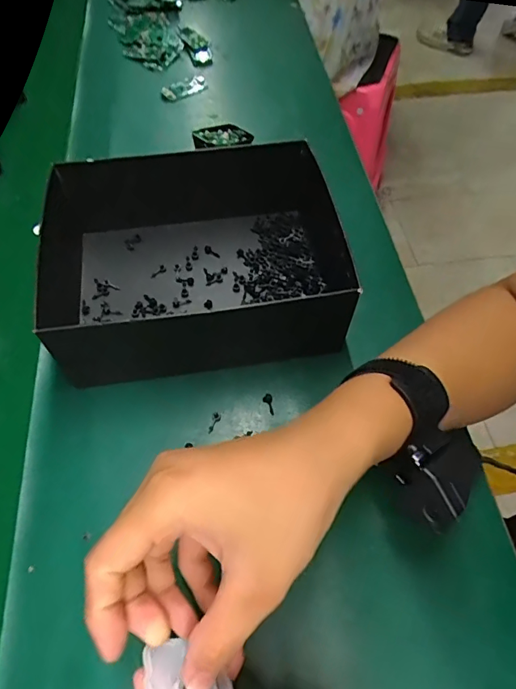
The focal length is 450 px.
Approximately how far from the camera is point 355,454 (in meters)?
0.238

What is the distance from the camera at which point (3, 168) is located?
54.1 cm

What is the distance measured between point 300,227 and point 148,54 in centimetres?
43.2

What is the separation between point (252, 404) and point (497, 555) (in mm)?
203

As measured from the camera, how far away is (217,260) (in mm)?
451

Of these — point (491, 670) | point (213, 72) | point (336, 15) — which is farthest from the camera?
point (336, 15)

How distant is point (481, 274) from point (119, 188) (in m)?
1.445

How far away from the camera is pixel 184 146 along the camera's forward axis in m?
0.562

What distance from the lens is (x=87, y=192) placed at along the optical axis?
43.3cm

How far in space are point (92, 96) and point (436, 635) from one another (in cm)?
68.9

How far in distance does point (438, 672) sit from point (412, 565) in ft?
0.196

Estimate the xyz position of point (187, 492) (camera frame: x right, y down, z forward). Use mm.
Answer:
(-31, 66, 202)

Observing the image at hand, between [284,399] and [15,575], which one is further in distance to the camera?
[284,399]

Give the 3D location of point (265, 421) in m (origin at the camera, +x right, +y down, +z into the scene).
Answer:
(0.006, 0.062, 0.364)

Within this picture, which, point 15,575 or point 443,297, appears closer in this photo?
point 15,575

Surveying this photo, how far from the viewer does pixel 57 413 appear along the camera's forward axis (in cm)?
36.2

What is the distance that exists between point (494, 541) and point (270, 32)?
73.3 centimetres

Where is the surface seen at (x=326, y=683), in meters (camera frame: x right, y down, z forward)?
(0.042, 0.206, 0.277)

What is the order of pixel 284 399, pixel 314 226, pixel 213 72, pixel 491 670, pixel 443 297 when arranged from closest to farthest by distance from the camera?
pixel 491 670 → pixel 284 399 → pixel 314 226 → pixel 213 72 → pixel 443 297

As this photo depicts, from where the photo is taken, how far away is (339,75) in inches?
51.37

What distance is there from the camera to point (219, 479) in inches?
8.17

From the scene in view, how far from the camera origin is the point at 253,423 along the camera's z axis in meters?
0.364

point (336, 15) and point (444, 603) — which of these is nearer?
point (444, 603)
